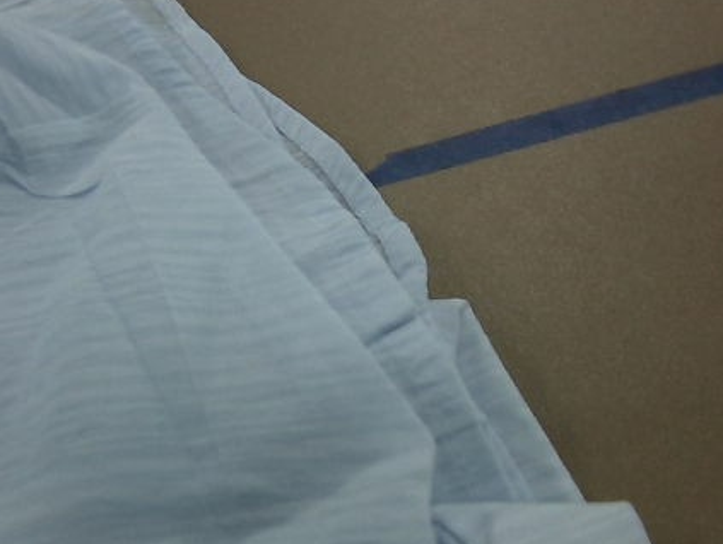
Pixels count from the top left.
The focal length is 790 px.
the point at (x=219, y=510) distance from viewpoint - 165 mm
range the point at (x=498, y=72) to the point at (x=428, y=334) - 94 mm
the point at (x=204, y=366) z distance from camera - 181 mm
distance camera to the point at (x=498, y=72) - 239 mm
